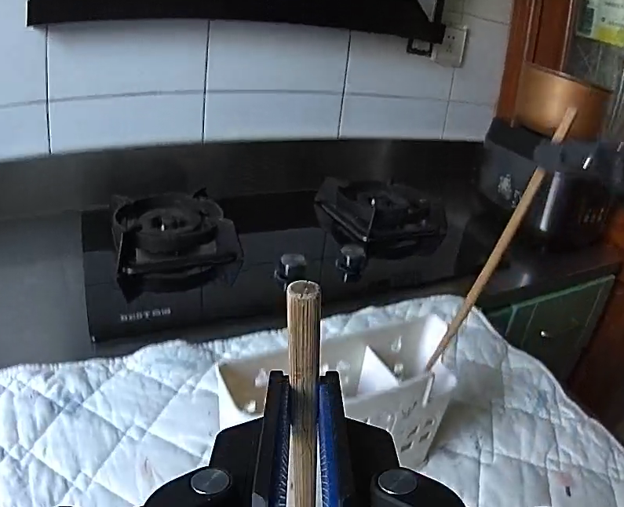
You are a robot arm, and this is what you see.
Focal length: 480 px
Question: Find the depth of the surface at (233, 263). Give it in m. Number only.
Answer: 0.780

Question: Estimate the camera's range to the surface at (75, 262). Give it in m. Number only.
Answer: 0.726

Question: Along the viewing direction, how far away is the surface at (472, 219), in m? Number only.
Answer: 1.066

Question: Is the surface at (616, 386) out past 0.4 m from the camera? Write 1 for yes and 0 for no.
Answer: 1

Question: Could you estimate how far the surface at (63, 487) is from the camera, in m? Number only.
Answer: 0.349

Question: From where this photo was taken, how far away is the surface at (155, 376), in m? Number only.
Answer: 0.495

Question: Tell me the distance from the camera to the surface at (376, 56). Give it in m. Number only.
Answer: 1.079

